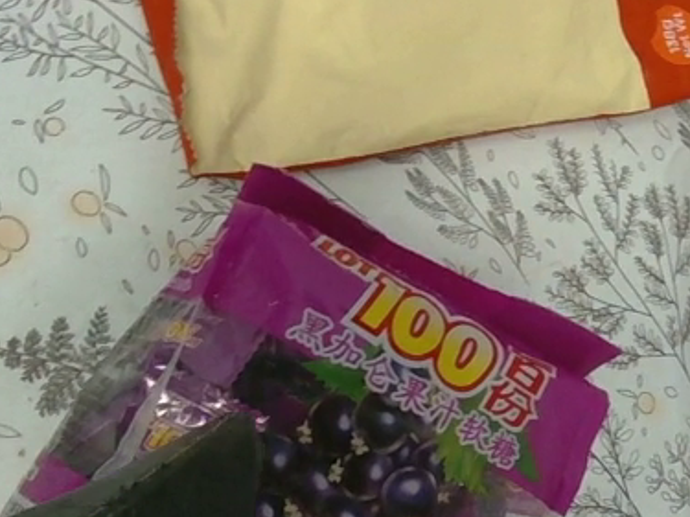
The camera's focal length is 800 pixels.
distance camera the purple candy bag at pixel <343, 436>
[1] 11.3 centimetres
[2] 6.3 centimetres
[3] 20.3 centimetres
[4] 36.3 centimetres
3
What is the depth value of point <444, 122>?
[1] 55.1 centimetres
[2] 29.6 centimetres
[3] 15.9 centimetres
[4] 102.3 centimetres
2
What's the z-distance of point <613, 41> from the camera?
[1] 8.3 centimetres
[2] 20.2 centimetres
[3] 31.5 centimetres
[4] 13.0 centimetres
3
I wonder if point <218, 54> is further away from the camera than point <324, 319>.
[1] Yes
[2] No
1
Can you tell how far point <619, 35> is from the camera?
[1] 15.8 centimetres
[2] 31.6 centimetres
2
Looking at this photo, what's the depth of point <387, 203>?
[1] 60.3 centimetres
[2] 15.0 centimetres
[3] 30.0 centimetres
3
